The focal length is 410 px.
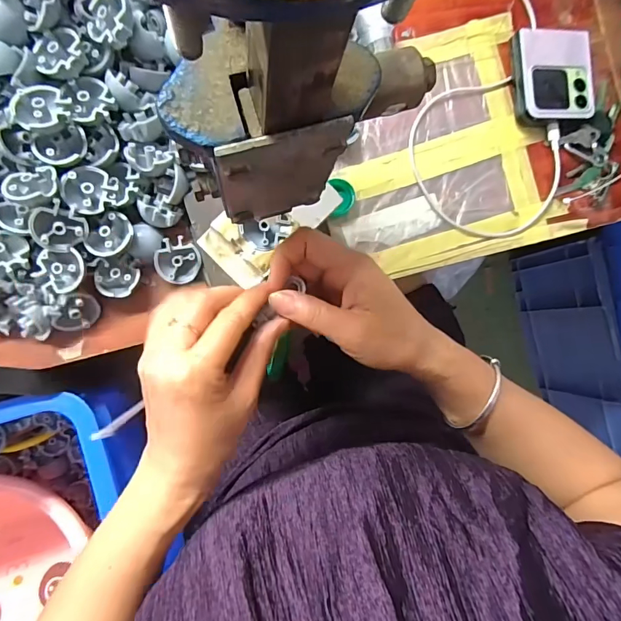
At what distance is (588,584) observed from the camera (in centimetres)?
18.8

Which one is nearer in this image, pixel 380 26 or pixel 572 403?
pixel 380 26

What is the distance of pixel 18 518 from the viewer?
1.955 feet

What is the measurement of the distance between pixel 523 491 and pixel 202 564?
0.193 meters

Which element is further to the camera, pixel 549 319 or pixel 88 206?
pixel 549 319

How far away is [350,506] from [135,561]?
0.142m

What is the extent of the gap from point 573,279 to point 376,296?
2.996 feet

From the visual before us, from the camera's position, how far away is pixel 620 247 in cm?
85.7

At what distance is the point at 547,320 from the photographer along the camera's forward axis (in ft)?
3.524

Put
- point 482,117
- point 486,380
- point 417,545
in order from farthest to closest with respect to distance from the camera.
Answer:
point 482,117, point 486,380, point 417,545

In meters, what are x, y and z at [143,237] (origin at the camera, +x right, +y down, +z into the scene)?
(-0.139, -0.061, 0.346)

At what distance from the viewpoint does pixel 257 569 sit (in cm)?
23.0

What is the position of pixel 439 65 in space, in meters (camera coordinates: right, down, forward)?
(0.129, -0.244, 0.413)

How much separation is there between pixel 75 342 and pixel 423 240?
12.82 inches

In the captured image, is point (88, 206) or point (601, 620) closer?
point (601, 620)

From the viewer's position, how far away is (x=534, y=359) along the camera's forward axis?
3.853 feet

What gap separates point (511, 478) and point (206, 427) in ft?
0.617

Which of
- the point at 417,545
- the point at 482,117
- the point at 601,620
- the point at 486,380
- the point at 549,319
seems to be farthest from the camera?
the point at 549,319

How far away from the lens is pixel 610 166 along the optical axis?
0.426 meters

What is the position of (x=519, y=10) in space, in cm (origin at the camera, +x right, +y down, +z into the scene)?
(21.5, -30.9, 42.8)

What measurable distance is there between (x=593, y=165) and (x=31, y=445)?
0.702m

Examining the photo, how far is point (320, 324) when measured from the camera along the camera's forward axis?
256 millimetres

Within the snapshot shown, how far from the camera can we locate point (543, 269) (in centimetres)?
106.9
